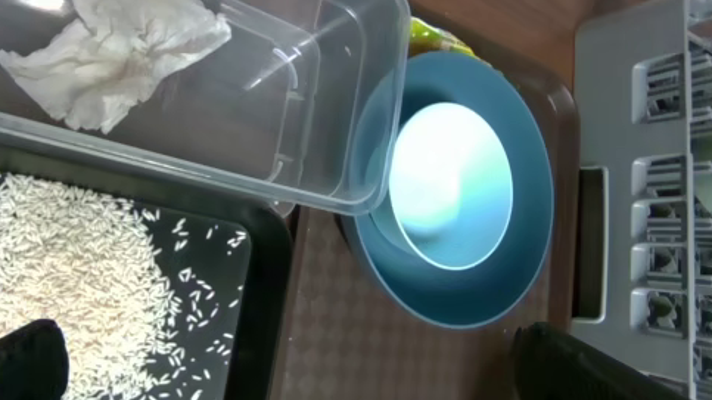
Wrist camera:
If the rice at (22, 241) were stacked directly on top of the tissue, which way would the rice have to shift sideways in the image: right or left?
Answer:
right
If a scanner swept across the photo starting from its left edge, which would it reach first, the rice or the tissue?
Answer:
the rice
